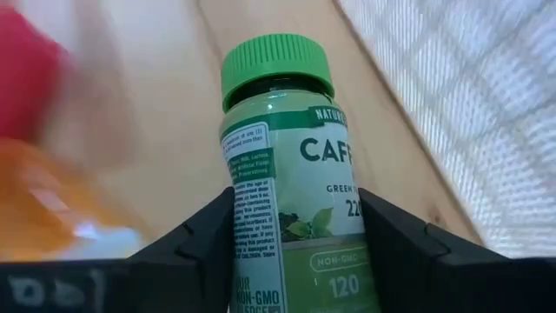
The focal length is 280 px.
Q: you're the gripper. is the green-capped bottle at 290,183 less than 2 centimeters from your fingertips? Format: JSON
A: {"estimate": false}
